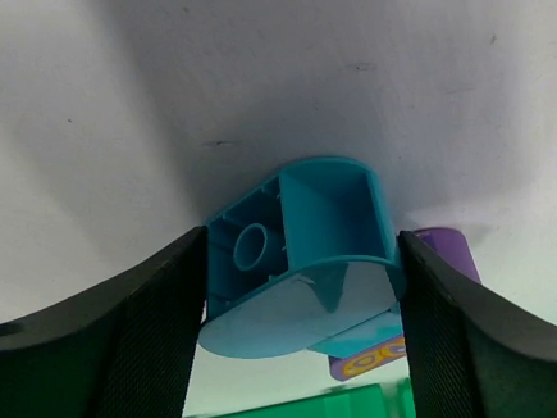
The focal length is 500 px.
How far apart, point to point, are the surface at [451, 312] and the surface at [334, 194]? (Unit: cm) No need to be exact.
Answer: 5
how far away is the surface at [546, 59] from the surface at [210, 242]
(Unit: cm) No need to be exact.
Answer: 10
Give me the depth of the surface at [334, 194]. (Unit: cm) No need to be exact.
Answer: 13
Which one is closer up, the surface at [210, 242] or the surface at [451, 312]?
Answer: surface at [451, 312]
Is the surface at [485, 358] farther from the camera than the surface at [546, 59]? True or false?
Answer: False
